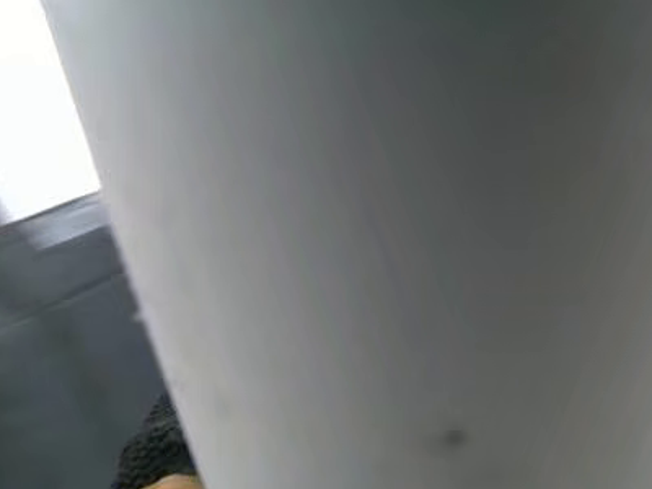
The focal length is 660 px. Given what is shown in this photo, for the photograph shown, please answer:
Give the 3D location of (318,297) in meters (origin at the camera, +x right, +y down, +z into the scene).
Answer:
(0.000, 0.004, 0.047)

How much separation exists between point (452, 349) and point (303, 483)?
20 millimetres

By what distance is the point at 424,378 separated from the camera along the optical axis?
48mm

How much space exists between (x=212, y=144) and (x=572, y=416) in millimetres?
34

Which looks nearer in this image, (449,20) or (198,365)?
(449,20)

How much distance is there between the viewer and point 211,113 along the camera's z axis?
0.143 ft

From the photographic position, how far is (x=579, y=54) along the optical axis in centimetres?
3.7

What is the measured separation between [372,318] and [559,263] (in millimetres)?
14

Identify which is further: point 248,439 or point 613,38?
point 248,439

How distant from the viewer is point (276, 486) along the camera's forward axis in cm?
5.9

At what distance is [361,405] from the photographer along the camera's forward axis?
50 mm

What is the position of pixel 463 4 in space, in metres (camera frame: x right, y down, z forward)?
(0.008, -0.014, 0.037)

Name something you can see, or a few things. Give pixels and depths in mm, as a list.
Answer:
- leg (453, 232): 42 mm

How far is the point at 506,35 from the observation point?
37 mm

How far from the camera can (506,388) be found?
0.158ft

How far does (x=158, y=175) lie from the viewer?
0.159ft
